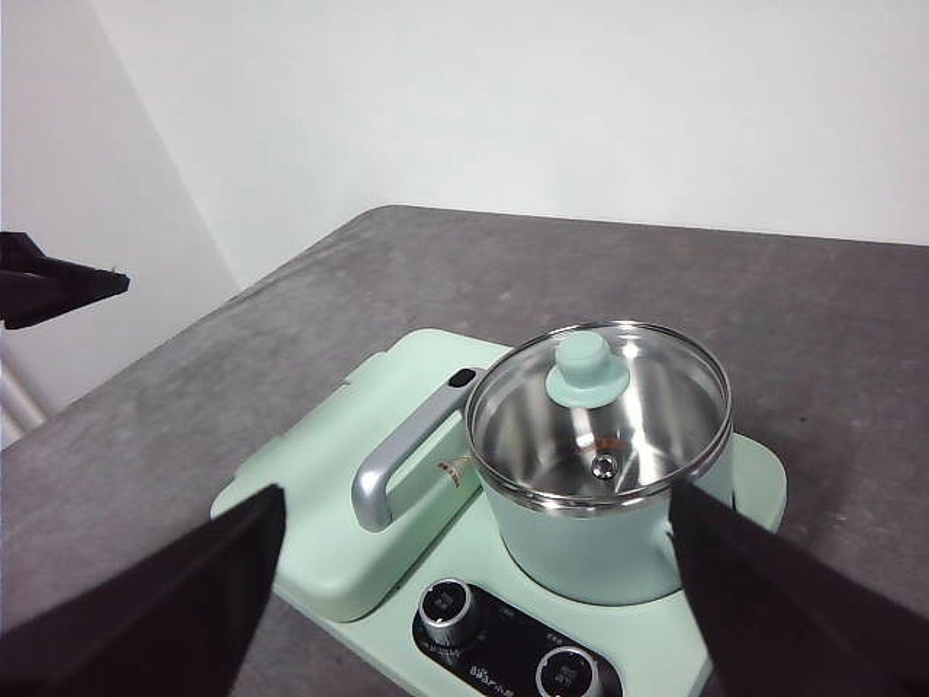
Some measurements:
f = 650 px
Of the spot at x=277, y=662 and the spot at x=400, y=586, the spot at x=400, y=586 is higher.
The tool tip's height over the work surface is 0.311 m.
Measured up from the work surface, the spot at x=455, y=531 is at 0.052 m.
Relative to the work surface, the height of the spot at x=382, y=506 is 0.102 m.
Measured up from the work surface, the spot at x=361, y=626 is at 0.053 m.
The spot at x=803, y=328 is 0.000 m above the work surface.
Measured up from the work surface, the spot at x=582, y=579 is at 0.076 m.
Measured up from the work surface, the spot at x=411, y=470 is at 0.103 m.
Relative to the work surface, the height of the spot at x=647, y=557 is 0.094 m.
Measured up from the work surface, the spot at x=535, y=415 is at 0.117 m.
